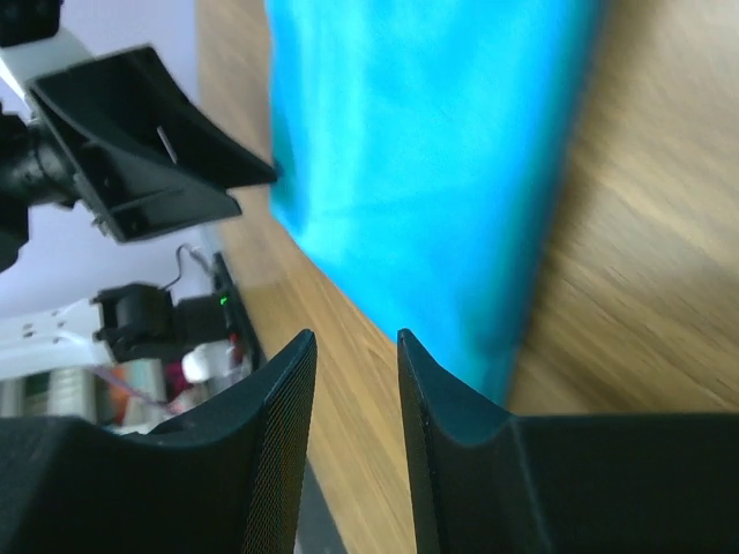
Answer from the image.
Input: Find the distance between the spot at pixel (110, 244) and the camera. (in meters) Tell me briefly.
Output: Around 0.755m.
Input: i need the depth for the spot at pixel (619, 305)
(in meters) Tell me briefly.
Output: Roughly 0.122m.
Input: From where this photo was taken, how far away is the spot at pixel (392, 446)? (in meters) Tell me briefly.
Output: Estimated at 0.253m.
